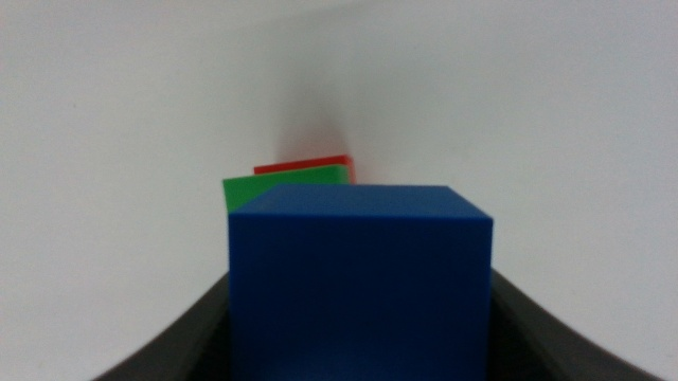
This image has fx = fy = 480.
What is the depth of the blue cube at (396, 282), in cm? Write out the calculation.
Physical size ~ 5.5 cm
Edge pixels: (229, 282), (491, 282)
Size in the image = 491 - 229 = 262 px
Distance = focal length * physical size / size in the image = 480 * 5.5 / 262 = 10.1 cm
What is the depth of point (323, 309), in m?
0.10
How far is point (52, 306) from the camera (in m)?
0.29
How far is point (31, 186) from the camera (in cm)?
29.1
